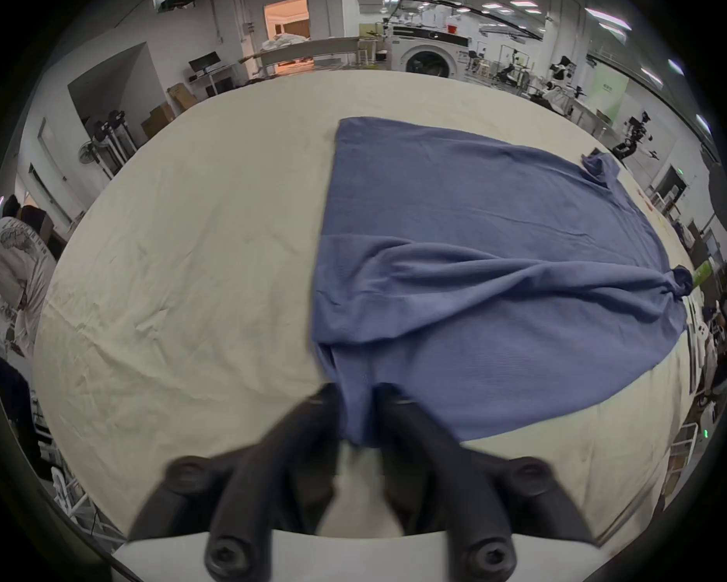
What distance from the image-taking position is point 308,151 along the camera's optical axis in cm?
21.2

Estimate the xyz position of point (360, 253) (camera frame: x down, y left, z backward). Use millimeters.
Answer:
(-28, 2, -166)

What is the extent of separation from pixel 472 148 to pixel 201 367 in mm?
341

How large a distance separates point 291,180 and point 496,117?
1.358 feet

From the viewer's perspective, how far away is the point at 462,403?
14.4cm

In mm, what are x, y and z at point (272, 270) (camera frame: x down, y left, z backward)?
(-15, 65, -149)

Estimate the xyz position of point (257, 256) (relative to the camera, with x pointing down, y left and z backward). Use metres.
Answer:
(-0.026, 0.080, -0.153)

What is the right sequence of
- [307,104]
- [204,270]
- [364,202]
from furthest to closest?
[307,104], [364,202], [204,270]

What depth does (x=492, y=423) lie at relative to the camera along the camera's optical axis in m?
0.139

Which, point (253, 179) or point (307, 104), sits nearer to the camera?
point (253, 179)

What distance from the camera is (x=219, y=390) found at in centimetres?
12.0

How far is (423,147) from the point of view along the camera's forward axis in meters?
0.202

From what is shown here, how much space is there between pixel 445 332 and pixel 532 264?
4.27 inches

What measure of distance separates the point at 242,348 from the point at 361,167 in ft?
0.638

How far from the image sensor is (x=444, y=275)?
16.5 cm

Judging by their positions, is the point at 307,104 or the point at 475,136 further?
the point at 307,104

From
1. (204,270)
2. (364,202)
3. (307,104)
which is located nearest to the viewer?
(204,270)

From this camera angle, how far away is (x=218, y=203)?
7.04 inches

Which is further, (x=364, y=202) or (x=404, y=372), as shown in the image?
(x=364, y=202)

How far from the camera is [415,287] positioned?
0.165 meters

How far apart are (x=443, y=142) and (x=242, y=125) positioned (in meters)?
0.335

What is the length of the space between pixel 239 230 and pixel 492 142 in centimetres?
30.7

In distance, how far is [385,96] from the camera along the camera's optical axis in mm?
302
